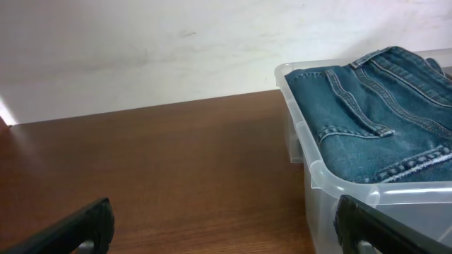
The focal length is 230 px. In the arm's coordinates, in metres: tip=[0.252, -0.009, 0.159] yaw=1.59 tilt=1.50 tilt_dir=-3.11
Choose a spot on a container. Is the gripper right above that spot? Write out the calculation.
Container: pixel (417, 202)
Going straight down, the gripper lands: below the image
Error right in the image ≈ 0.117 m
Error up in the image ≈ 0.036 m
Image right, in the arm's axes = (cos(yaw), sin(yaw)) = (cos(1.59), sin(1.59)) = (-0.019, 1.000)
Image up, in the arm's axes = (-sin(yaw), cos(yaw)) = (-1.000, -0.019)
Move = error right * image right + error up * image up = 0.117 * (-0.019, 1.000) + 0.036 * (-1.000, -0.019) = (-0.038, 0.116) m
New position = tip + move = (0.252, -0.009) + (-0.038, 0.116) = (0.214, 0.107) m
Length of the move = sqrt((-0.038)^2 + 0.116^2) = 0.122 m
Lined up (within 0.02 m)? 0.122 >= 0.02, so no
